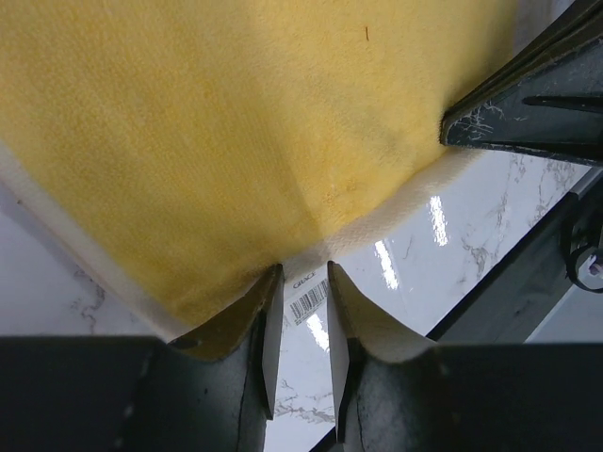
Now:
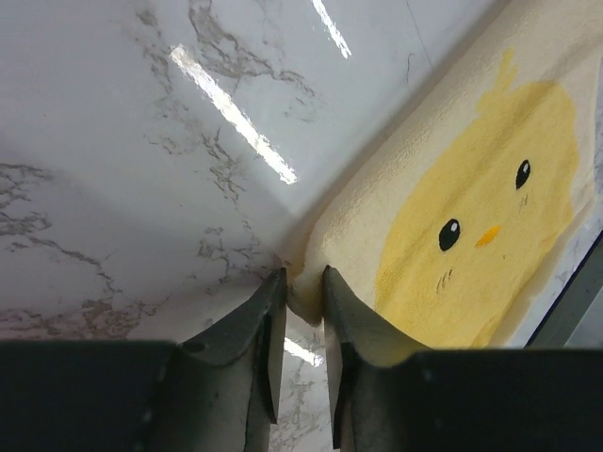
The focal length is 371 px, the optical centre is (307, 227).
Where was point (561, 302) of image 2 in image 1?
[472, 305]
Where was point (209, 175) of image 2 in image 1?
out of view
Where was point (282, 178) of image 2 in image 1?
out of view
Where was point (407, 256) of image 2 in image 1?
out of view
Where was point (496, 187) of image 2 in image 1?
out of view
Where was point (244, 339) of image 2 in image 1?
on the gripper
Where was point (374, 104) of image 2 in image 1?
out of view
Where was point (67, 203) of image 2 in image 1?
out of view
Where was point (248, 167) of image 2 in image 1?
out of view
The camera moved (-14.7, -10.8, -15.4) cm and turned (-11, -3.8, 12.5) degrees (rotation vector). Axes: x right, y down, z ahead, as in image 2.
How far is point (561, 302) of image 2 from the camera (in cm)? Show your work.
Match in image 1: (472, 305)
Lens distortion: small
Corrected for the turn = (472, 305) rotated by (11, 3.8, -12.5) degrees = (506, 194)
Shift in y = 194 - 302 = -108 px
Pixels from centre = 194 - 227 = -33 px
Depth = (focal length * move down - pixels from centre * move ahead) / shift = (371 * (-10.8) - (-33) * (-15.4)) / (-108) = (-4006.8 - 508.2) / (-108) = -4515 / (-108) = 41.8 cm
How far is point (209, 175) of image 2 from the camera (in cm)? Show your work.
Match in image 1: out of view, so can't triangulate
Estimated depth: about 12.1 cm
